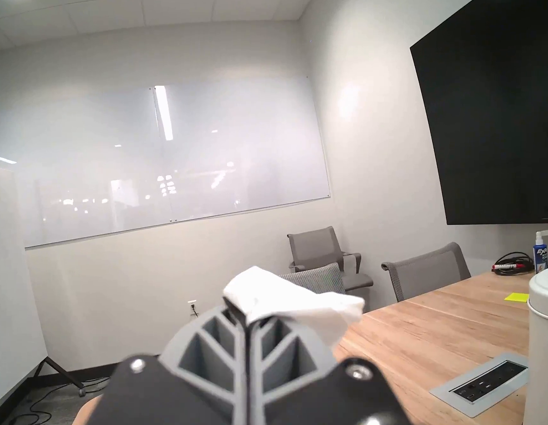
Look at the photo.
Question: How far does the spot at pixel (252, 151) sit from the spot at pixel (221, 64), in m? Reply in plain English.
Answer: The spot at pixel (252, 151) lies at a distance from the spot at pixel (221, 64) of about 0.88 m.

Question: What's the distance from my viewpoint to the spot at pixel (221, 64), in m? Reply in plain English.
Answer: From where the picture was taken, the spot at pixel (221, 64) is about 2.83 m away.

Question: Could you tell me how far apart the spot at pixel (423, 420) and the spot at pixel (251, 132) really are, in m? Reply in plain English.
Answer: The direct distance between the spot at pixel (423, 420) and the spot at pixel (251, 132) works out to 2.64 m.

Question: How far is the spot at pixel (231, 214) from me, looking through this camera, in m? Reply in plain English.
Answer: The distance between the lens and the spot at pixel (231, 214) is 2.75 m.

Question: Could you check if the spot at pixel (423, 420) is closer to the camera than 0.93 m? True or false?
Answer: true

